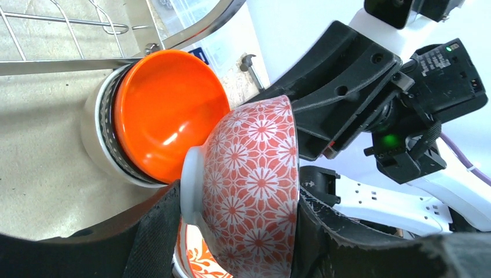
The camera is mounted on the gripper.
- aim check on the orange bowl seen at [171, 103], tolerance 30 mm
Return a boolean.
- false
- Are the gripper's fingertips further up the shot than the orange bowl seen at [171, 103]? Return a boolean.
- false
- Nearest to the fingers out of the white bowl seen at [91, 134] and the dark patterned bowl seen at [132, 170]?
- the dark patterned bowl
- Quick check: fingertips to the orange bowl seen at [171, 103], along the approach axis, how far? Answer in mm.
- ~104 mm
